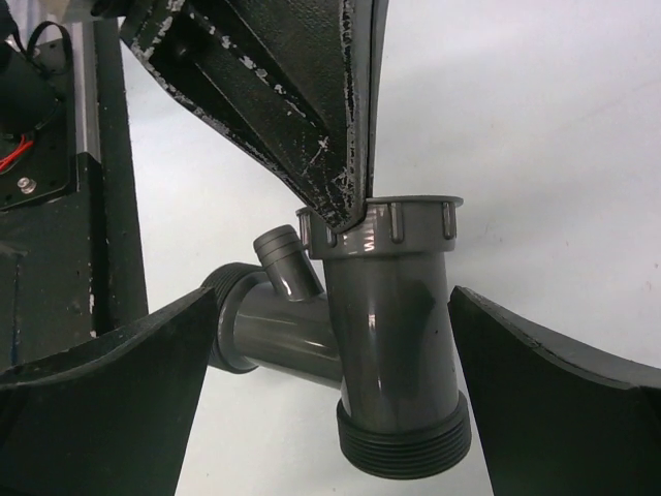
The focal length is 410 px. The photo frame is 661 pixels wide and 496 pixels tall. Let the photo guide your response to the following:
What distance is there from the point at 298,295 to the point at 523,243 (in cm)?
18.2

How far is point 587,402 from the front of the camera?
0.228 feet

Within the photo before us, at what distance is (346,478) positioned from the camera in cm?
23.8

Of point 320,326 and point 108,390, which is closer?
point 108,390

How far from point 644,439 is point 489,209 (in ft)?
0.848

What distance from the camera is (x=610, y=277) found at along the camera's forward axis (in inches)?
10.55

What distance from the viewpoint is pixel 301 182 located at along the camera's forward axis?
137mm

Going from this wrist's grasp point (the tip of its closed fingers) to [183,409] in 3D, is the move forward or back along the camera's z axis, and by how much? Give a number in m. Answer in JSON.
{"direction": "back", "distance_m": 0.032}

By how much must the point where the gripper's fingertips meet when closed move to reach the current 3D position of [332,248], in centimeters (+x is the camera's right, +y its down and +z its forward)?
(0.0, -1.8, 0.1)

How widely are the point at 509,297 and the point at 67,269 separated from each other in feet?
1.097

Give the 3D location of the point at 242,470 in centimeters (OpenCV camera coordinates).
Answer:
(-5.7, 13.6, 24.7)

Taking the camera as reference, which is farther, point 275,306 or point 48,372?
point 275,306

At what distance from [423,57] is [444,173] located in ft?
0.424

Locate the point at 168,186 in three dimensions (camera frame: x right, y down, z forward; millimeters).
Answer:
(-142, -55, 345)

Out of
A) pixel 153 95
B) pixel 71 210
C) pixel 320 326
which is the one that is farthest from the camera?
pixel 153 95

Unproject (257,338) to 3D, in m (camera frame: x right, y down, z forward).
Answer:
(-0.035, 0.040, 0.184)

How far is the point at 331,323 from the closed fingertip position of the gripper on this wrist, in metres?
0.025

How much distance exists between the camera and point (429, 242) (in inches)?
5.86

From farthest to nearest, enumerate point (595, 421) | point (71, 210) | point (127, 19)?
1. point (71, 210)
2. point (127, 19)
3. point (595, 421)

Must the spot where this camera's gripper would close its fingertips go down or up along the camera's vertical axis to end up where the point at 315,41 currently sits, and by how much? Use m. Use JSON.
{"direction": "up", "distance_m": 0.074}

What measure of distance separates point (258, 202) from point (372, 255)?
0.201m

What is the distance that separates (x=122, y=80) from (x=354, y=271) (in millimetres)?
390

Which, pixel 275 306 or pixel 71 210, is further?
pixel 71 210

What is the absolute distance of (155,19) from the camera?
105mm

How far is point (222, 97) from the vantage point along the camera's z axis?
0.412 ft

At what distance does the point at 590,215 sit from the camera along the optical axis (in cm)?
28.8

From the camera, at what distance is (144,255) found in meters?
0.320
